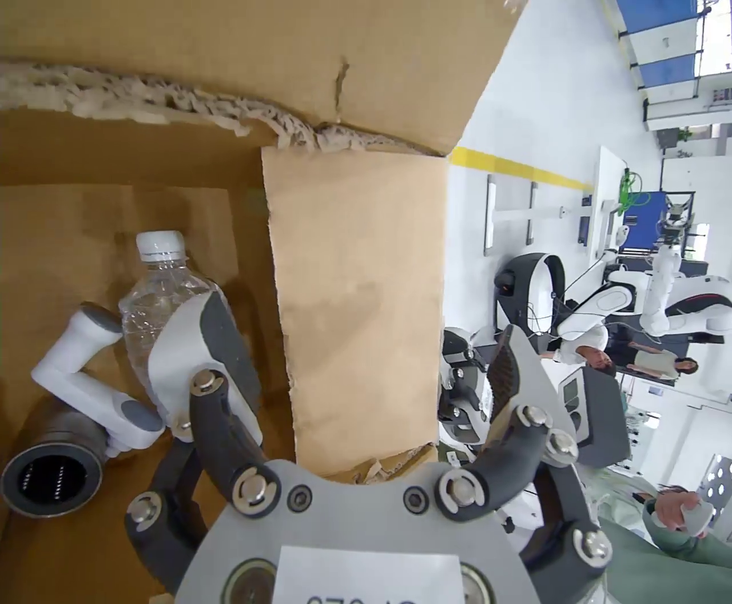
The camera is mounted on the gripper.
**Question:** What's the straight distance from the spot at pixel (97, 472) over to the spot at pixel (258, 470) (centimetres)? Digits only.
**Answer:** 18.8

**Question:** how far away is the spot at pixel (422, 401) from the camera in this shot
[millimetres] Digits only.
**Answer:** 220

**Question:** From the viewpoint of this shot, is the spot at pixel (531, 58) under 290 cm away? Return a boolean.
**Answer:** True

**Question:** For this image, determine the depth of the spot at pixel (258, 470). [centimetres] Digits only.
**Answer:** 6.3

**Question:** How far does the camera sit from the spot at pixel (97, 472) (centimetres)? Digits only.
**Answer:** 16.3

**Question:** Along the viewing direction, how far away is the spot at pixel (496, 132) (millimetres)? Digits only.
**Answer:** 1638

